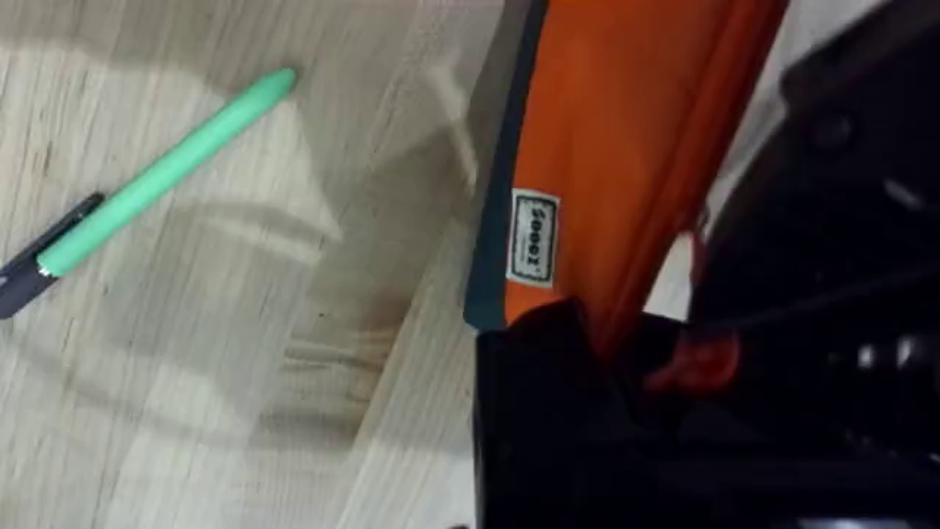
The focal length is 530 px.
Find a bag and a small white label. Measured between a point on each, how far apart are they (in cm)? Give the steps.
Bag: pixel (632, 147), depth ≈ 16.7 cm
Small white label: pixel (535, 234), depth ≈ 19.5 cm
Gap across the image ≈ 3.6 cm
Depth gap = 19.5 - 16.7 = 2.8 cm
Straight-line distance = sqrt(gap across the image^2 + depth gap^2) = sqrt(3.6^2 + 2.8^2) = 4.6 cm
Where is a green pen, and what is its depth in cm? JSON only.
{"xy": [162, 174], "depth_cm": 19.6}
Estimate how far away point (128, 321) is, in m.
0.212
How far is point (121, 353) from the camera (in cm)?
21.5
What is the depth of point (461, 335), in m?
0.261
